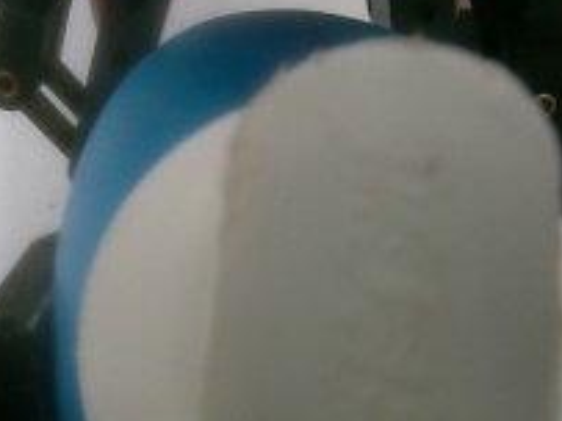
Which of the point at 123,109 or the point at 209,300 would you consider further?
the point at 123,109

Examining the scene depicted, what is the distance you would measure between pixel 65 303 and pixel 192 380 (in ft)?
0.082

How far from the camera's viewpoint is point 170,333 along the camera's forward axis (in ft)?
0.201

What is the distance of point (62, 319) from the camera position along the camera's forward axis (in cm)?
7.5

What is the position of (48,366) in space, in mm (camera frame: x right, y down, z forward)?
(-31, 21, 75)

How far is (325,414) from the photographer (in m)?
0.060

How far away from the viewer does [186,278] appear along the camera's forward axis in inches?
2.40

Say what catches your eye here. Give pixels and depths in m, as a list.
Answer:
- white cap (386, 319): 0.060 m

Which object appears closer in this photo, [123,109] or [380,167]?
[380,167]

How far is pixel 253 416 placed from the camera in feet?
0.196

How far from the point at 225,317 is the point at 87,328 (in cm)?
1.9

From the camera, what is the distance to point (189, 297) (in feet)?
0.199

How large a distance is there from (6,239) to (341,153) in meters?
0.270

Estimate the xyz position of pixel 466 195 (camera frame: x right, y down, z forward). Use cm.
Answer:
(1.7, -0.1, 6.0)

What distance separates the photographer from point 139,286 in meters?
0.064

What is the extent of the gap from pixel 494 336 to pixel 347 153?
0.024 metres

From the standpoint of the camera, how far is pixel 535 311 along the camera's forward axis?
0.210 ft
